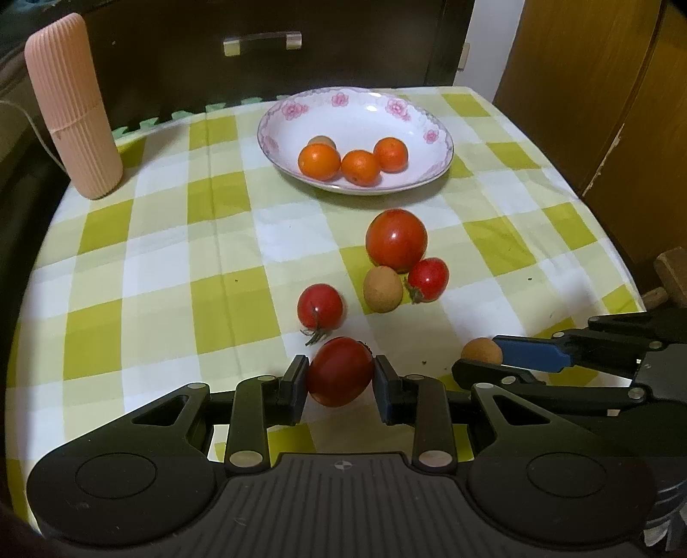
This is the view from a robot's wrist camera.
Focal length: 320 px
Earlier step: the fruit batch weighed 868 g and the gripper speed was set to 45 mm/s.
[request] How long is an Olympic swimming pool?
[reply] 50 metres
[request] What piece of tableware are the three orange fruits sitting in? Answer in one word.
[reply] Plate
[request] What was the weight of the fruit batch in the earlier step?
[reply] The fruit batch weighed 868 g.
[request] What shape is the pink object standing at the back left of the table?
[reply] Roughly a cylinder
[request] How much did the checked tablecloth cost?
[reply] Can't tell from the photo
[request] Any idea how far the flowered white plate seen at x=300, y=107 is from the stem seen at x=315, y=332 in inches? Number only.
[reply] 9.9
